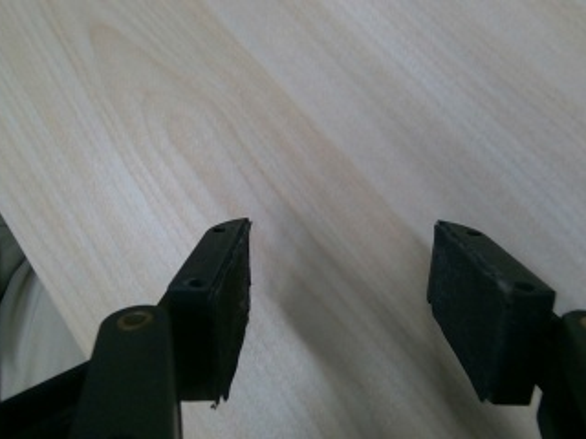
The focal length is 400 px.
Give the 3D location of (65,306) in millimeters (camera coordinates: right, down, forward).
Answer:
(-77, 30, 136)

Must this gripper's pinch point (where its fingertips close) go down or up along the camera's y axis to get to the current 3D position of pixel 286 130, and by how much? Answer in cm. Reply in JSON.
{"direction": "up", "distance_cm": 3.5}

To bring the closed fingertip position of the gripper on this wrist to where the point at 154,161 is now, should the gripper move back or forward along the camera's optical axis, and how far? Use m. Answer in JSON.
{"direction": "forward", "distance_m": 0.024}

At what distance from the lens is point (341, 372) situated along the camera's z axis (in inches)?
4.53

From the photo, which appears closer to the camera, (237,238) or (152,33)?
(237,238)

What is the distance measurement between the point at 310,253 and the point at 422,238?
33 millimetres

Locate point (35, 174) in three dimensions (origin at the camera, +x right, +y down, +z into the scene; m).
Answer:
(-0.093, -0.016, 0.146)

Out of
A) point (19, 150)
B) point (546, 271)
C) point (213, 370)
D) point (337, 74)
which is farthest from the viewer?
point (19, 150)

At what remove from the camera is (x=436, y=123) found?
11.7 centimetres

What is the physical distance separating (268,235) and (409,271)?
0.04 m

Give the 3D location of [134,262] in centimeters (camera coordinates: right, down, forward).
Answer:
(-5.2, 1.4, 13.3)

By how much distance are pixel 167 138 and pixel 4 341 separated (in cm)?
19.5

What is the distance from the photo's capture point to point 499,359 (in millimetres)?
67

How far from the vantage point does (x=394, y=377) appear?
0.366 feet

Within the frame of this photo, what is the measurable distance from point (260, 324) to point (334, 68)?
0.08 m

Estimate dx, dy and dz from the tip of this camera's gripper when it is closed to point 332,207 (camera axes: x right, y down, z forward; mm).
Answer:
(1, -10, 9)

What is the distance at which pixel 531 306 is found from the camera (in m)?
0.06

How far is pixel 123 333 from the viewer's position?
6.3 centimetres

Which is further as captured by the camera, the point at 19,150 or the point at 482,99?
the point at 19,150

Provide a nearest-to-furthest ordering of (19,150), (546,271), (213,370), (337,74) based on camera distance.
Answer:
(213,370) → (546,271) → (337,74) → (19,150)

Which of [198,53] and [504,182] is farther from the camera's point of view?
[198,53]

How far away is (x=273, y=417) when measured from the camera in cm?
11.7

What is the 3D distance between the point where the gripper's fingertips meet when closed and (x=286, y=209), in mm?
20

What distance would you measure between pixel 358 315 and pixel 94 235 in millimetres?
93

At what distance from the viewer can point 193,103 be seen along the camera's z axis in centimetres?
13.6

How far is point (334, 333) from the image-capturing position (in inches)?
4.60
